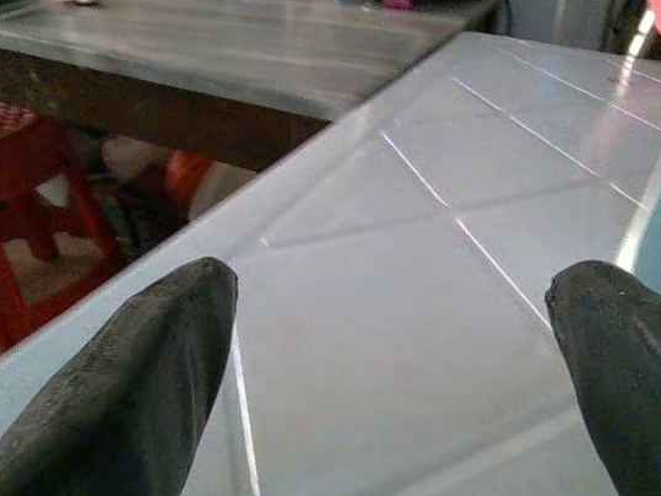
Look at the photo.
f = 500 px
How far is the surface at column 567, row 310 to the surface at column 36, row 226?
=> About 1.258 metres apart.
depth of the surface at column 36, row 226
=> About 1.130 metres from the camera.
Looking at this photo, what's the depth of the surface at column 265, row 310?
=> Approximately 0.170 metres.
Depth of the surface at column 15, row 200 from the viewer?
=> Around 1.039 metres.
